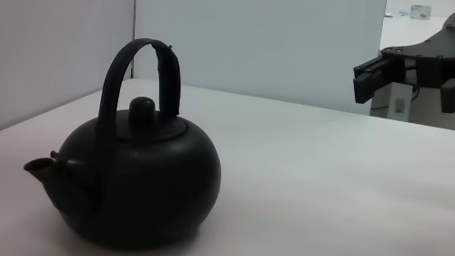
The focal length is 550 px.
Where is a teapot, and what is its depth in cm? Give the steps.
Pixel: (132, 181)
Endpoints: (96, 117), (209, 211)
Span in the image = √((209 - 96)² + (211 - 117)²) = 147 px
True span ≈ 11.6 cm
Depth = focal length · true span / span in the image = 550 · 11.6 / 147 = 43.4 cm
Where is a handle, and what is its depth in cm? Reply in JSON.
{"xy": [168, 64], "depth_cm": 46.6}
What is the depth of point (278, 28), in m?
0.859
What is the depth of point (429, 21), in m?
2.526
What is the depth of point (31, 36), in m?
0.677
